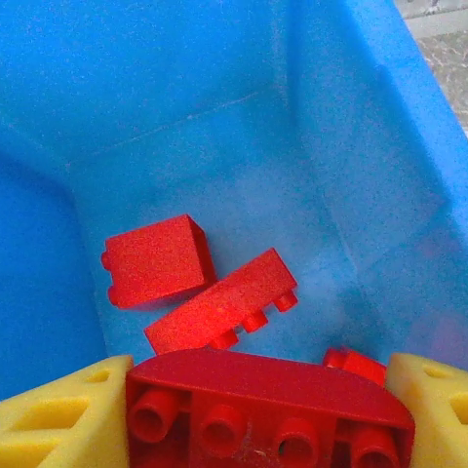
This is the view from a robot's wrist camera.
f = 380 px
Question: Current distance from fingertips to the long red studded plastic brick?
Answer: Around 23 mm

